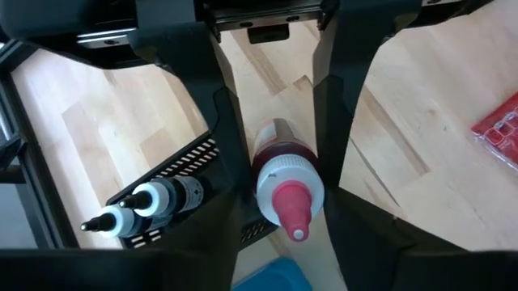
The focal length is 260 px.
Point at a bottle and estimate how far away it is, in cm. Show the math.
Position in the image: (290, 185)
Edges: (257, 187), (317, 173)
Size in pixels = sqrt((317 - 257)**2 + (187 - 173)**2) = 62 px
Real size ~ 2.3 cm
Depth = focal length * real size / size in pixels = 260 * 2.3 / 62 = 9.6 cm
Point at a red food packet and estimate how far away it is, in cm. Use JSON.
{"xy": [495, 130], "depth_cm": 23.1}
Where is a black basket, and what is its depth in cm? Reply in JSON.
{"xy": [195, 162], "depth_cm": 28.8}
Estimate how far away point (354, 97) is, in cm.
10.0
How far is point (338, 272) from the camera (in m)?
0.263
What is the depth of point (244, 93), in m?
0.309
